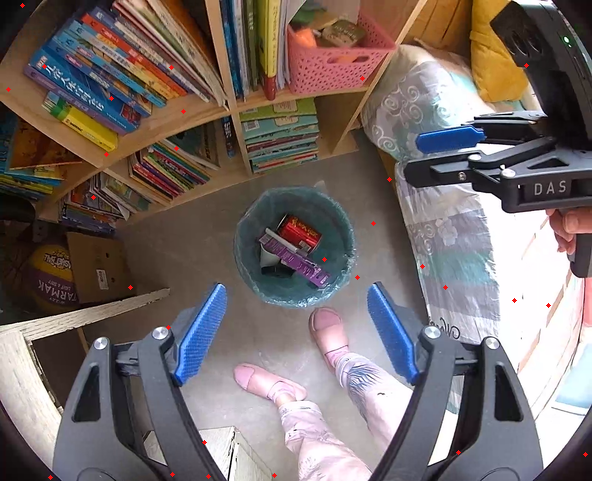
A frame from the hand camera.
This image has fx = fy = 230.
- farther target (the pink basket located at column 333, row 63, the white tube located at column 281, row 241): the white tube
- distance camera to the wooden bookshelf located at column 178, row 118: 34.1 cm
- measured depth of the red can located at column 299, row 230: 57.8 cm
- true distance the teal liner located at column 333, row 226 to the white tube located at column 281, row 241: 14.6 cm
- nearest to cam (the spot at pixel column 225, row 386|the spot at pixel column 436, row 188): the spot at pixel column 436, row 188
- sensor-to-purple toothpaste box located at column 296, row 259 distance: 54.8 cm
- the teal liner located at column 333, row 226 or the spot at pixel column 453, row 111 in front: the spot at pixel column 453, row 111
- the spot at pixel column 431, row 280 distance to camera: 56.1 cm
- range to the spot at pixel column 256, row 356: 65.2 cm
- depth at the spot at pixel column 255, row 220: 49.4 cm
